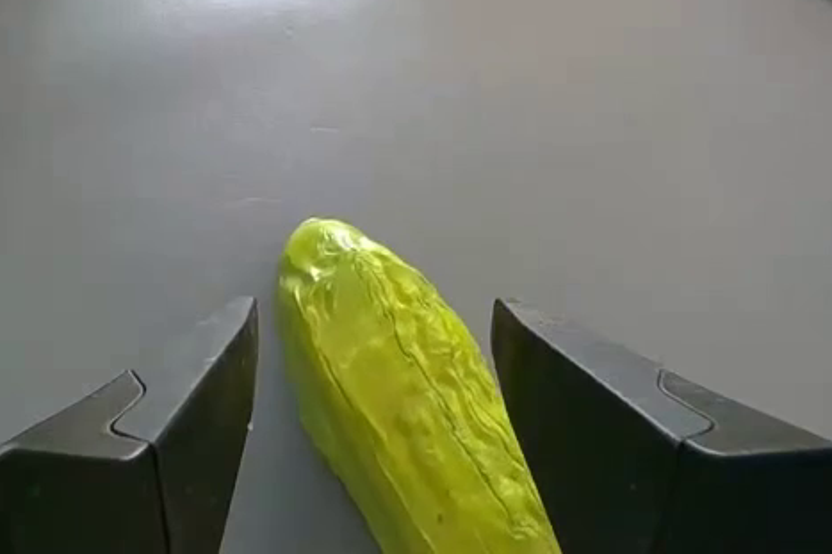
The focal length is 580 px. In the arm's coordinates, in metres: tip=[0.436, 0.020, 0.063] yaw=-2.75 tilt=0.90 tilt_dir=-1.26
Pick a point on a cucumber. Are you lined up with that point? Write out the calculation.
Cucumber: pixel (403, 385)
Where the gripper would land if it went straight down: (374, 379)
Gap right in the picture ≈ 0.007 m
Gap up in the picture ≈ -0.002 m
Picture right, in the arm's axes = (cos(yaw), sin(yaw)) = (cos(-2.75), sin(-2.75)) = (-0.924, -0.382)
Picture up, in the arm's axes = (-sin(yaw), cos(yaw)) = (0.382, -0.924)
Move = gap right · picture right + gap up · picture up = 0.007 · (-0.924, -0.382) + (-0.002) · (0.382, -0.924) = (-0.007, -0.001) m
Goal = tip + move = (0.436, 0.020) + (-0.007, -0.001) = (0.429, 0.019) m
Distance to move = √((-0.007)² + (-0.001)²) = 0.007 m
Lined up (within 0.02 m)? 0.007 < 0.02, so yes
